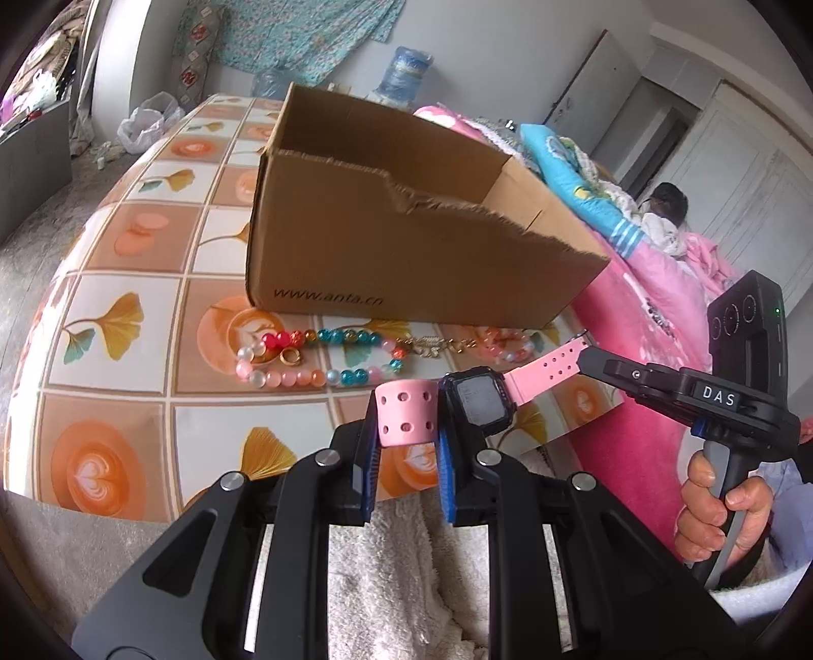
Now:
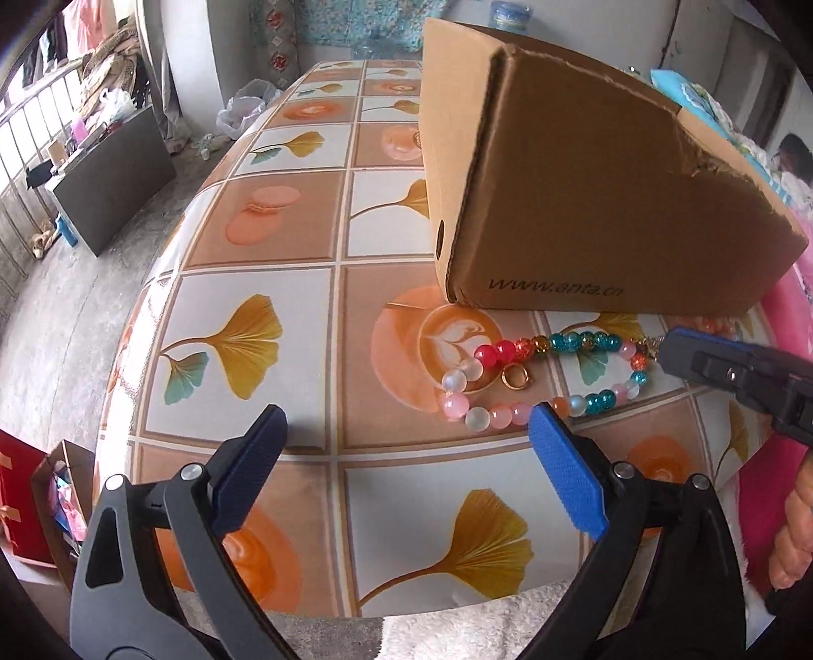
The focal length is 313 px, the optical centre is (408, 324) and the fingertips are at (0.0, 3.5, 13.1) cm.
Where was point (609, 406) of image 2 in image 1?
[363, 381]
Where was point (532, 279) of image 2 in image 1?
[304, 290]
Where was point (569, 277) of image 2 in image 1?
[334, 290]
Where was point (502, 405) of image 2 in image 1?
[275, 371]
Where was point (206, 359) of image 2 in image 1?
[93, 333]
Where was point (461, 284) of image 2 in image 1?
[256, 292]
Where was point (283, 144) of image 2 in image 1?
[165, 178]
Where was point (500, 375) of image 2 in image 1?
[280, 354]
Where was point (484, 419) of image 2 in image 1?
[261, 379]
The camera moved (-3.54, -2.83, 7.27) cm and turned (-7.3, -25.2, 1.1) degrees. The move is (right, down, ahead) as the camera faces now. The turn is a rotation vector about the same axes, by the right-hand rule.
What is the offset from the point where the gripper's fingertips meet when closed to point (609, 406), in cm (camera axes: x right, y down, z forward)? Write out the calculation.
In image 1: (363, 381)
Lens distortion: too large to triangulate
Estimated depth ≈ 12.3 cm
Right of the camera ≈ 9.6 cm
Down from the camera ≈ 3.9 cm
From the fingertips = (right, down, depth) - fingertips = (9.6, 3.9, 12.3) - (0.0, 3.5, 13.1) = (9.6, 0.4, -0.8) cm
Between the fingers? no
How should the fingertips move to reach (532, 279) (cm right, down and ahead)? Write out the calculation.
In image 1: (304, 290)
Lens distortion: too large to triangulate
Estimated depth ≈ 13.2 cm
Right of the camera ≈ 5.6 cm
Down from the camera ≈ -2.0 cm
From the fingertips = (right, down, depth) - fingertips = (5.6, -2.0, 13.2) - (0.0, 3.5, 13.1) = (5.6, -5.5, 0.1) cm
Between the fingers? no
